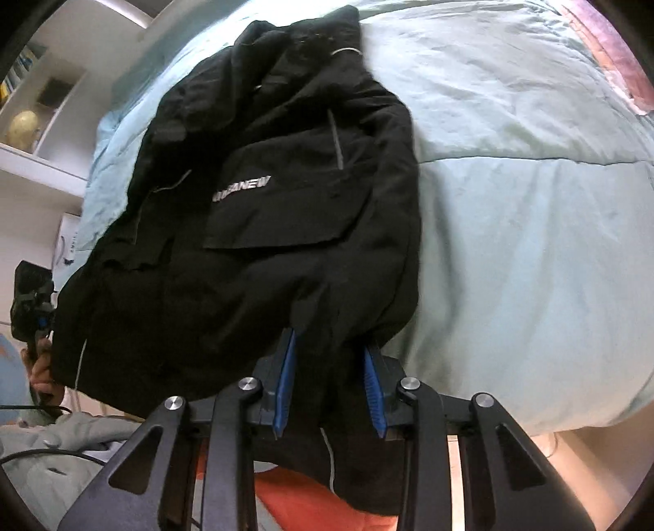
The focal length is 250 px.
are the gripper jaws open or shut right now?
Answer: The gripper jaws are open.
How much farther from the viewer is the black jacket @ (278,196) than the surface at (368,440), in millimeters?
Answer: 82mm
What's the distance from my viewpoint to the pale green bed @ (511,213), in millimeters?
Answer: 142mm
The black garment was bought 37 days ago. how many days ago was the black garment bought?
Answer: The black garment was bought 37 days ago.
Give the depth of the surface at (211,369) relative to the camera. Answer in millimeters.
Answer: 202mm
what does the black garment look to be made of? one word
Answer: Fabric
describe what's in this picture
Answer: A wrist-style camera looks past open black gripper jaws with blue pads at a black garment laid on a pale bed, with a hand holding another black device at the left.
